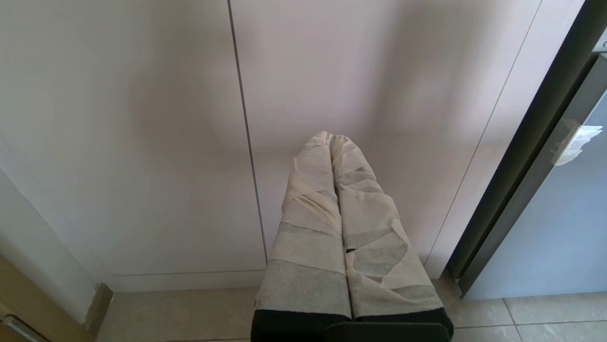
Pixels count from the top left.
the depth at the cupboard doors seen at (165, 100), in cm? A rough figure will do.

61

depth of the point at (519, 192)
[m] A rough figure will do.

0.79

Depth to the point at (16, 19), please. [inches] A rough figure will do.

19

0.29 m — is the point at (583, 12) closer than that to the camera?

no

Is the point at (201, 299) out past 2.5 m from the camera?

no

